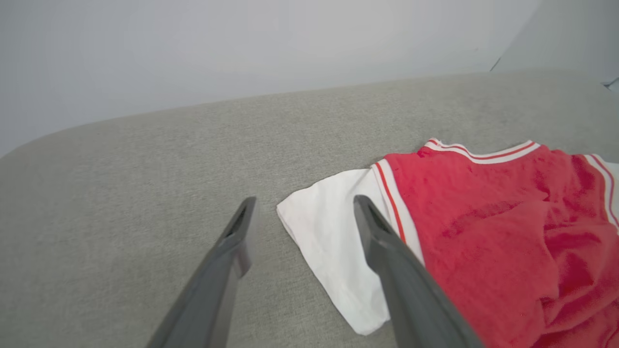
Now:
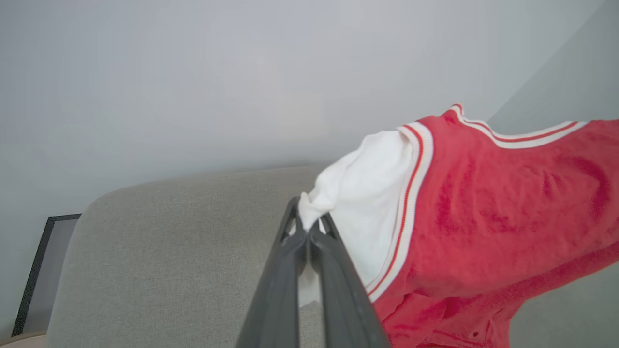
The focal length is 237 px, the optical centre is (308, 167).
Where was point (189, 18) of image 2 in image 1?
out of view
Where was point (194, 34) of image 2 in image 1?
out of view
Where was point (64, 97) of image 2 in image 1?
out of view
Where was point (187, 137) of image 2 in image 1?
[106, 86]
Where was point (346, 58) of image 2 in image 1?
out of view
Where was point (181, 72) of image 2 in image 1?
out of view
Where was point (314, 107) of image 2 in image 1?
[269, 13]
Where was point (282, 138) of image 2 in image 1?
[237, 74]
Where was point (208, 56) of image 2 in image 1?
out of view
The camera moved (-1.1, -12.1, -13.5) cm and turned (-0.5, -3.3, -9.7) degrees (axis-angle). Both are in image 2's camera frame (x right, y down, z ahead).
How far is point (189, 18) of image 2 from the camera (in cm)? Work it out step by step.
Same point in image 1: out of view, so can't triangulate
Depth by eye ≈ 32.3 cm
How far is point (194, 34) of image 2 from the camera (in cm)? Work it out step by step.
Same point in image 1: out of view, so can't triangulate
Depth by eye ≈ 34.1 cm
